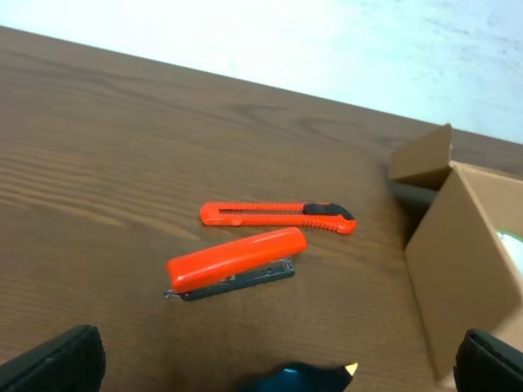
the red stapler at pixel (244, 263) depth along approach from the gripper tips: 0.158 m
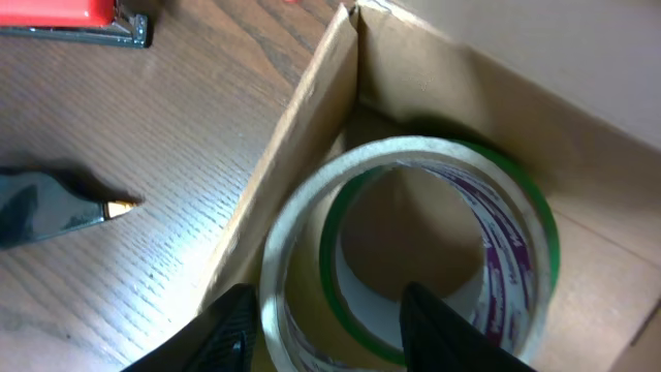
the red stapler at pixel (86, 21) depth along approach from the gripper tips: 0.086 m
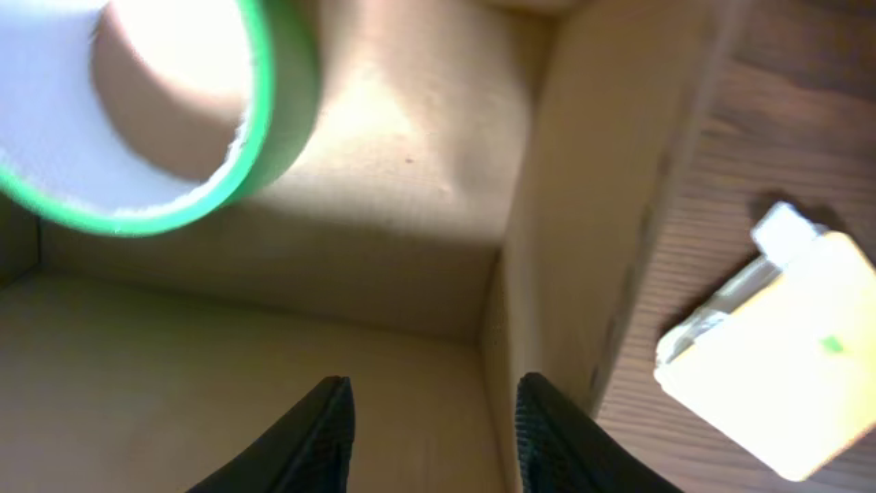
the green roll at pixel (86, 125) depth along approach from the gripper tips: 0.081 m
